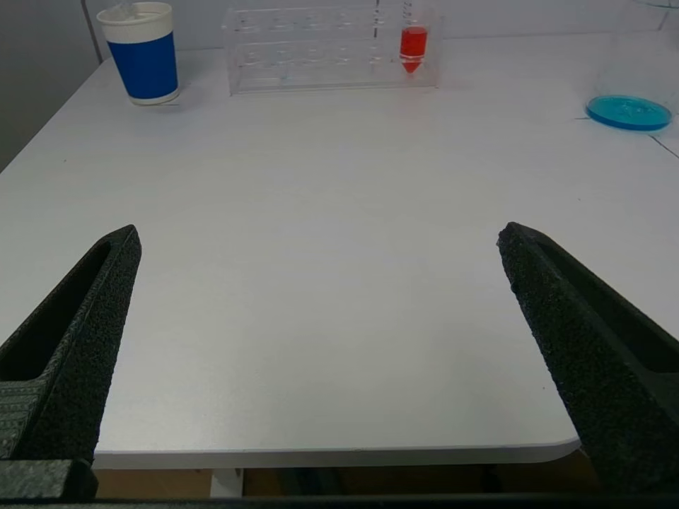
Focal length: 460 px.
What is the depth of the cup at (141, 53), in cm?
49.0
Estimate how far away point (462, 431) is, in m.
0.214
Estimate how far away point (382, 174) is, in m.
0.387
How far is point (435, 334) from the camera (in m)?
0.258
